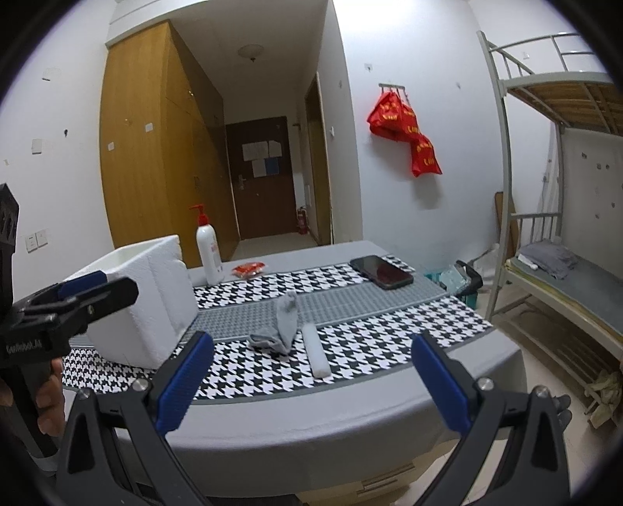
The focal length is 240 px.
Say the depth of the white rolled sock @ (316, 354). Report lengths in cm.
29.7 cm.
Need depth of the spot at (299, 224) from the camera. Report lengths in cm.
399.6 cm.
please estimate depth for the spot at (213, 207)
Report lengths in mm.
2534 mm.
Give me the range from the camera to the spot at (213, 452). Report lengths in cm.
17.6 cm.
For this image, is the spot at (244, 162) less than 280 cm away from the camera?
No.
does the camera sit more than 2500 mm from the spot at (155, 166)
No.
